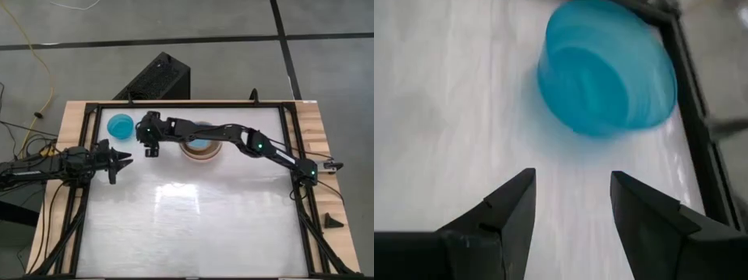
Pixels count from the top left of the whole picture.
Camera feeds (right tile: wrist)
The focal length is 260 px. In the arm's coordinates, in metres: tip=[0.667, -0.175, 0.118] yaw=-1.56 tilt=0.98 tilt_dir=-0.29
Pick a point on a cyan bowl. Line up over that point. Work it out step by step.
Cyan bowl: pixel (606, 67)
Spot straight below the gripper: (508, 228)
Offset right in the picture ~ 0.087 m
Offset up in the picture ~ 0.169 m
Picture right, in the arm's axes = (cos(yaw), sin(yaw)) = (cos(-1.56), sin(-1.56)) = (0.011, -1.000)
Picture up, in the arm's axes = (-sin(yaw), cos(yaw)) = (1.000, 0.011)
Move = offset right * picture right + offset up * picture up = 0.087 * (0.011, -1.000) + 0.169 * (1.000, 0.011) = (0.170, -0.085) m
Target = tip + move = (0.667, -0.175) + (0.170, -0.085) = (0.837, -0.260) m
Distance to move = sqrt(0.170**2 + (-0.085)**2) = 0.190 m
Lined up before moving (within 0.02 m)? 0.190 >= 0.02, so no
